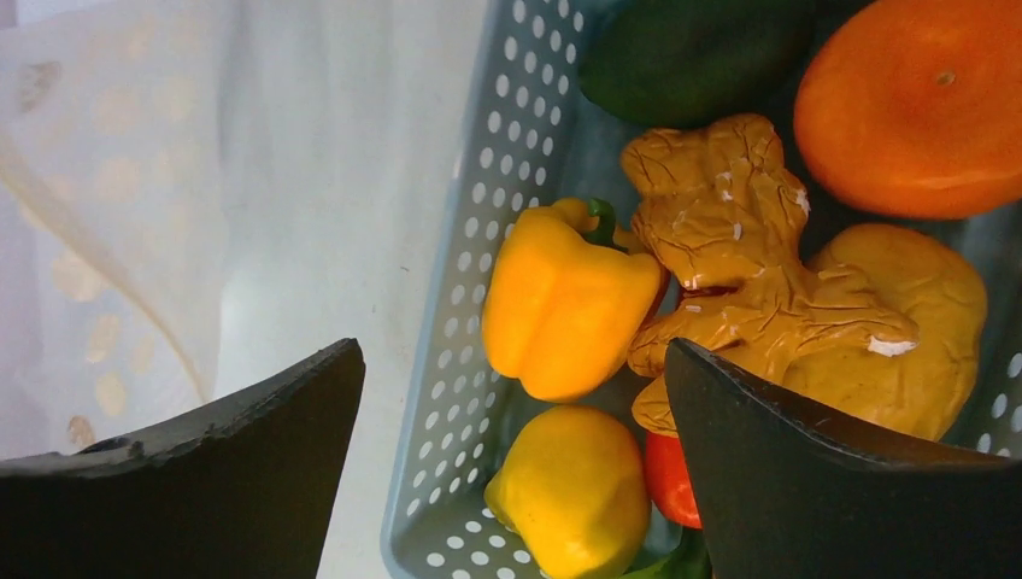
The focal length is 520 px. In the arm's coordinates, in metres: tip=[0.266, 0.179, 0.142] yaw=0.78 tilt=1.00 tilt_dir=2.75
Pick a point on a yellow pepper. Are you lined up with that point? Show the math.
Yellow pepper: at (576, 286)
Where the gripper would land if lowered vertically: (598, 336)
Error right in the picture: about -0.006 m
Error up in the picture: about 0.020 m
Picture right, in the arm's axes = (cos(yaw), sin(yaw)) = (cos(0.78), sin(0.78)) = (0.711, 0.703)
Picture up, in the arm's axes = (-sin(yaw), cos(yaw)) = (-0.703, 0.711)
Move = error right * picture right + error up * picture up = -0.006 * (0.711, 0.703) + 0.020 * (-0.703, 0.711) = (-0.018, 0.010) m
New position = tip + move = (0.266, 0.179) + (-0.018, 0.010) = (0.248, 0.189) m
Length of the move = sqrt((-0.018)^2 + 0.010^2) = 0.021 m
Lined up (within 0.02 m)? 0.021 >= 0.02, so no
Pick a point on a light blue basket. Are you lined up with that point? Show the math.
Light blue basket: at (544, 144)
Where the gripper would land if lowered vertically: (598, 336)
Error right in the picture: about -0.040 m
Error up in the picture: about 0.089 m
Picture right, in the arm's axes = (cos(yaw), sin(yaw)) = (cos(0.78), sin(0.78)) = (0.711, 0.703)
Picture up, in the arm's axes = (-sin(yaw), cos(yaw)) = (-0.703, 0.711)
Move = error right * picture right + error up * picture up = -0.040 * (0.711, 0.703) + 0.089 * (-0.703, 0.711) = (-0.091, 0.035) m
New position = tip + move = (0.266, 0.179) + (-0.091, 0.035) = (0.175, 0.214) m
Length of the move = sqrt((-0.091)^2 + 0.035^2) = 0.097 m
Lined up (within 0.02 m)? 0.097 >= 0.02, so no
